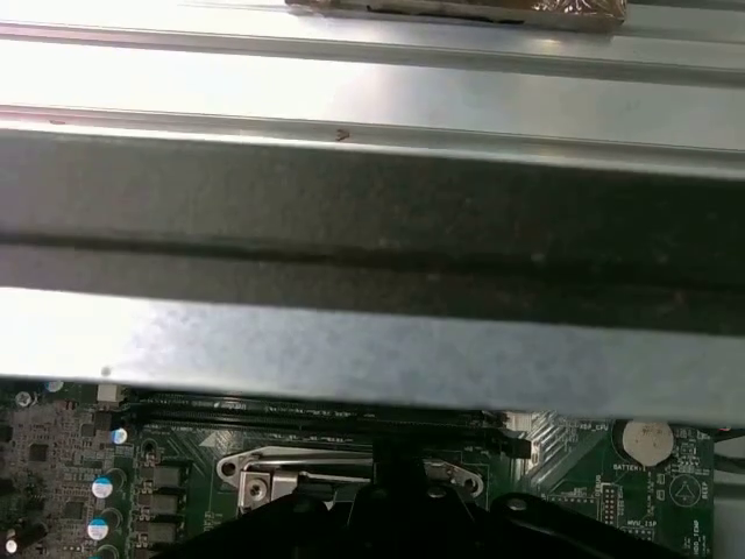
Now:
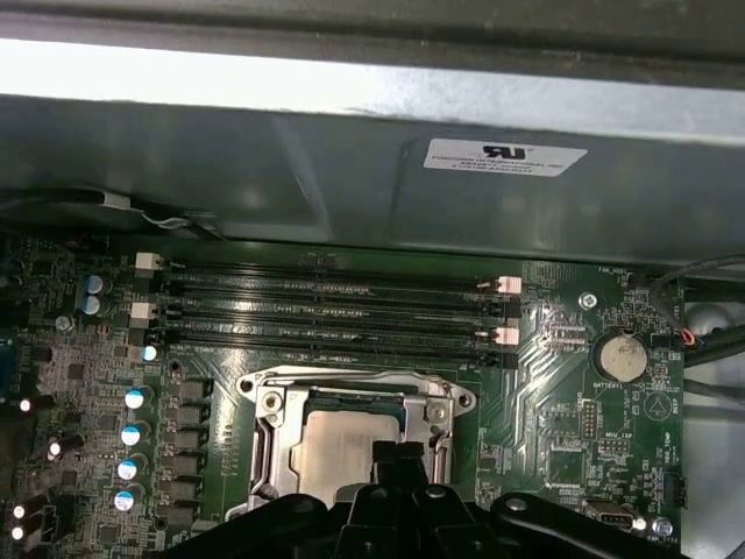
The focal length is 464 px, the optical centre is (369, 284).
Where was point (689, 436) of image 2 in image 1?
[721, 518]
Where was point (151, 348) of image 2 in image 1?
[122, 432]
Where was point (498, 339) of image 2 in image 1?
[509, 424]
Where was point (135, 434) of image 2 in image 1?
[104, 528]
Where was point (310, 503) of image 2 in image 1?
on the gripper
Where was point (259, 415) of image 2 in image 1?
[241, 504]
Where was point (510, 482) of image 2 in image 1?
out of view
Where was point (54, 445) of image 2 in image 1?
[10, 542]
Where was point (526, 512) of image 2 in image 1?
on the gripper
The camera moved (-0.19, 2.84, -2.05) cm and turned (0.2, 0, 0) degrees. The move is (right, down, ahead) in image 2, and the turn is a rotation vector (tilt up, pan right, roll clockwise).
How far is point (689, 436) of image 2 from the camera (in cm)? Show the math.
In image 1: (721, 518)
Lens distortion: small
With the camera's turn undone = (721, 518) rotated by (-0.2, 0, 0) degrees = (722, 520)
Disparity in y = 520 - 436 = 84 px
Pixels from centre = 520 - 284 = 236 px
Depth = (focal length * move down - pixels from centre * move ahead) / disparity = (464 * 2.84 - 236 * (-2.05)) / 84 = (1317.76 - (-483.8)) / 84 = 1801.56 / 84 = 21.4 cm
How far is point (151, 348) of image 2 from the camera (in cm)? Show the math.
In image 1: (122, 432)
Lens distortion: small
With the camera's turn undone = (122, 432) rotated by (-0.2, 0, 0) degrees = (122, 434)
Disparity in y = 434 - 348 = 86 px
Pixels from centre = 434 - 284 = 150 px
Depth = (focal length * move down - pixels from centre * move ahead) / disparity = (464 * 2.84 - 150 * (-2.05)) / 86 = (1317.76 - (-307.5)) / 86 = 1625.26 / 86 = 18.9 cm
